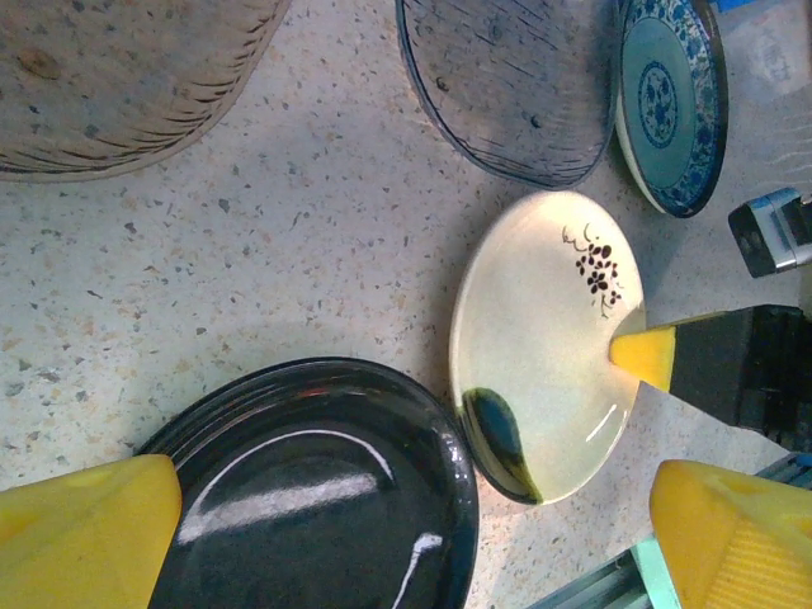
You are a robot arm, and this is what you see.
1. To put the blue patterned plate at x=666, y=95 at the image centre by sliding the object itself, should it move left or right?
left
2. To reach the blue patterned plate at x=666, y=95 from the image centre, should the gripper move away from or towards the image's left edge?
away from
